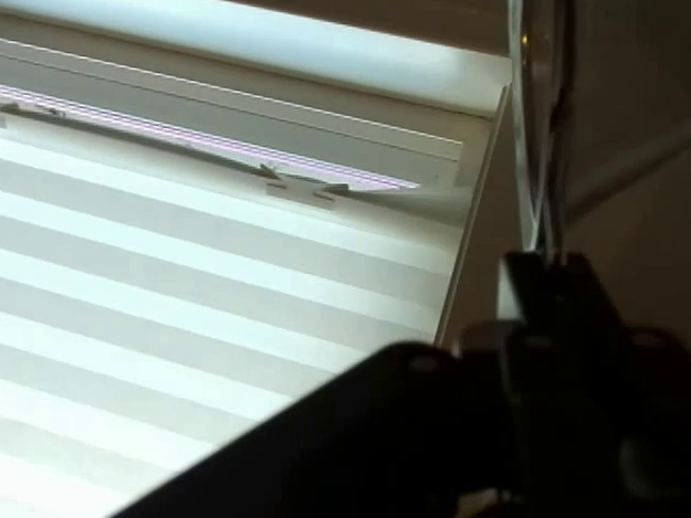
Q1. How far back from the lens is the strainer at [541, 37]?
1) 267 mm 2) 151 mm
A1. 2

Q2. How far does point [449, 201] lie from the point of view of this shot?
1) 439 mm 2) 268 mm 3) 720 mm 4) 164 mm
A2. 3

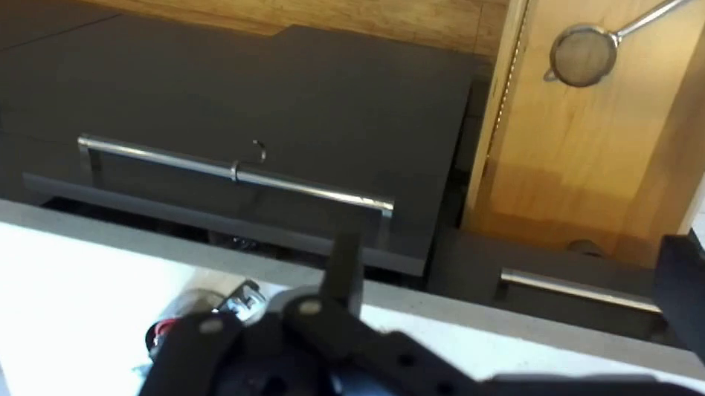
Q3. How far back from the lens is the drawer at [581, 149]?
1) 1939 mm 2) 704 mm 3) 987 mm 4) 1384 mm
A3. 2

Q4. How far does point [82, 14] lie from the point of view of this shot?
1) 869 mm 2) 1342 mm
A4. 2

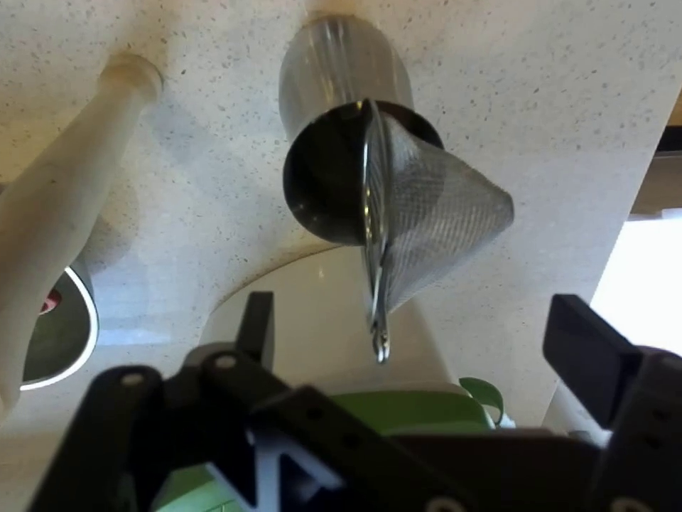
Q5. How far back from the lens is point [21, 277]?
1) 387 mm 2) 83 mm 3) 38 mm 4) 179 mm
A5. 4

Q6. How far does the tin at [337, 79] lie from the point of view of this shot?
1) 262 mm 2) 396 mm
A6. 1

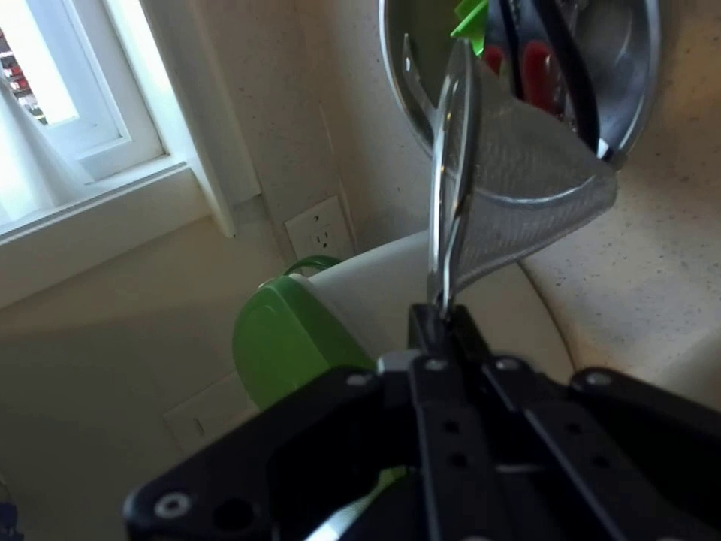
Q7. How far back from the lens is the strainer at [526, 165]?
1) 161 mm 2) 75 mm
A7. 1

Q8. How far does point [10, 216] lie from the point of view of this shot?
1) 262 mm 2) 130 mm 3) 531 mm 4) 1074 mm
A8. 3

